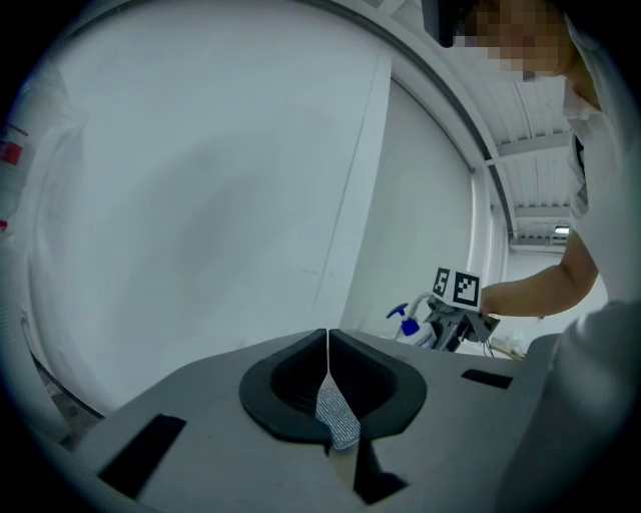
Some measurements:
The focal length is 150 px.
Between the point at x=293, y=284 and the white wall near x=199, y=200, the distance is 0.30 meters.
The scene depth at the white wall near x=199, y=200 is 0.27 meters.
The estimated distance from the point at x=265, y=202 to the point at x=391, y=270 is 0.62 meters.
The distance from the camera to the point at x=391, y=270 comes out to 0.69 meters.
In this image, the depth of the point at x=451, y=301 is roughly 0.19 meters.
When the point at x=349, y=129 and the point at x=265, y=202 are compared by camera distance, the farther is the point at x=349, y=129.
